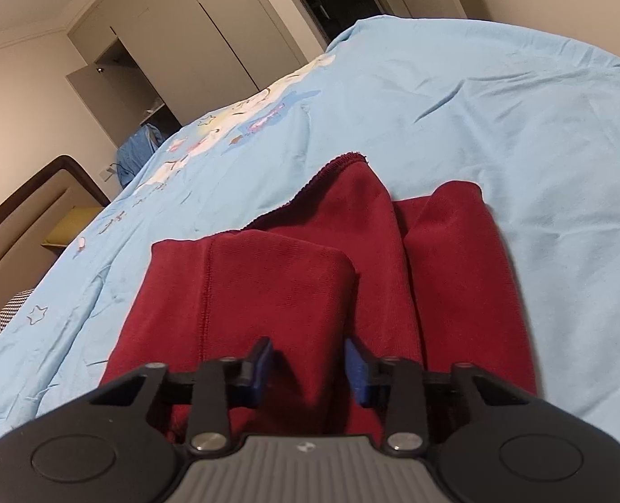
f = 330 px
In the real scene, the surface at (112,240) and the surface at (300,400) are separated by 91.5 cm, point to point.
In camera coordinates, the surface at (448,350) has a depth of 12.9 cm.
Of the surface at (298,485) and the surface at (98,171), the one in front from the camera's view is the surface at (298,485).
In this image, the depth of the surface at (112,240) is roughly 84.0 cm.
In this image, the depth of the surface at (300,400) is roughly 12.5 cm.
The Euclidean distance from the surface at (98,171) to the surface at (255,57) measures 165.3 cm.
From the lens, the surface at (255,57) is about 247.2 cm away.
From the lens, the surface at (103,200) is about 208.7 cm away.
